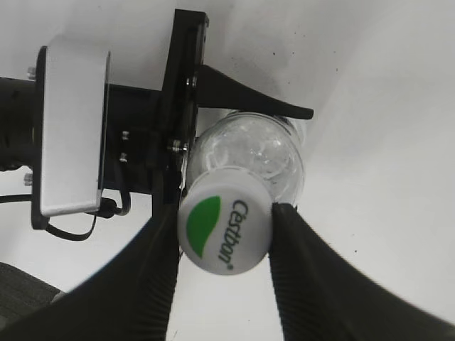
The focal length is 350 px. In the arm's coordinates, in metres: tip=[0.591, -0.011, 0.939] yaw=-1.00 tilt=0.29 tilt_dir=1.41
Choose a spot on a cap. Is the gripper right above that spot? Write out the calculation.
Cap: pixel (225, 230)
Going straight down, the gripper lands at: (225, 230)
Offset right in the picture ≈ 0.002 m
Offset up in the picture ≈ 0.005 m
Picture right, in the arm's axes = (cos(yaw), sin(yaw)) = (cos(-1.00), sin(-1.00)) = (0.540, -0.841)
Picture up, in the arm's axes = (-sin(yaw), cos(yaw)) = (0.841, 0.540)
Move = offset right * picture right + offset up * picture up = 0.002 * (0.540, -0.841) + 0.005 * (0.841, 0.540) = (0.005, 0.001) m
Target = tip + move = (0.591, -0.011) + (0.005, 0.001) = (0.596, -0.010) m
Distance to move = sqrt(0.005^2 + 0.001^2) = 0.005 m
Lined up (within 0.02 m)? 0.005 < 0.02, so yes
